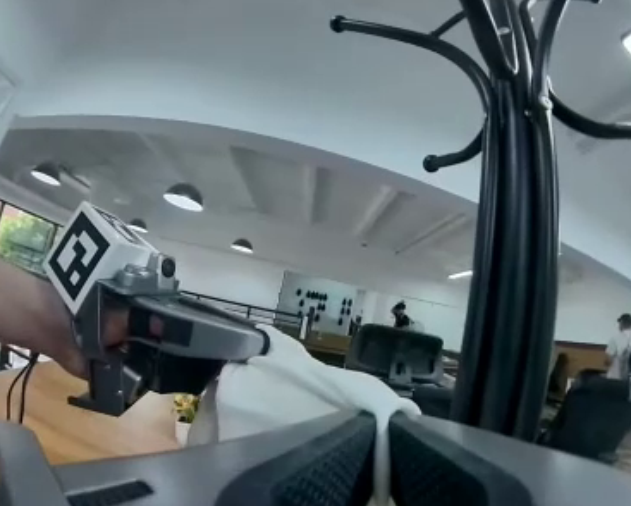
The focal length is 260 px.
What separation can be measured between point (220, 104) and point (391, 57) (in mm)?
1362

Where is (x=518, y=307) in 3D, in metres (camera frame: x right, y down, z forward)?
(0.105, 0.027, 0.107)

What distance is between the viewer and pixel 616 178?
184.6 cm

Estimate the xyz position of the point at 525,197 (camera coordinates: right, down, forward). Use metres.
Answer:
(0.121, -0.038, 0.122)

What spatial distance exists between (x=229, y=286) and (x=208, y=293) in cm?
52.7

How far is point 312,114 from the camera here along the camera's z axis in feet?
5.533

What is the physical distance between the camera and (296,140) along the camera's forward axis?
1.636 m

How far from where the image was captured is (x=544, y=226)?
110mm

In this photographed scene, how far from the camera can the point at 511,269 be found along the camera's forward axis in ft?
0.381

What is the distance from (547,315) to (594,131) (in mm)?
166

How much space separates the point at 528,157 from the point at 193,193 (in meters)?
3.594

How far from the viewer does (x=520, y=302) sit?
107mm

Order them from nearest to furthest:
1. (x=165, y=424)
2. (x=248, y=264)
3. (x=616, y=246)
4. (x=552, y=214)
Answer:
(x=552, y=214) < (x=165, y=424) < (x=616, y=246) < (x=248, y=264)

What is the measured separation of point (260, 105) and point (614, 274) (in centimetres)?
378.4

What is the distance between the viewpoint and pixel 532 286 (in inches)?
4.16

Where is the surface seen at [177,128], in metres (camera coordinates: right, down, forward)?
(-0.957, -0.847, 1.704)

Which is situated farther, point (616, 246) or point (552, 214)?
point (616, 246)

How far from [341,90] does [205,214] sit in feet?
17.533

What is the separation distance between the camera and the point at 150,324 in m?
0.184

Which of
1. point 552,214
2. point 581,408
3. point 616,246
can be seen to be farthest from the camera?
point 616,246

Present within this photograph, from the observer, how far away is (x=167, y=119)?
5.362 feet

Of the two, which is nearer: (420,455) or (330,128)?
(420,455)
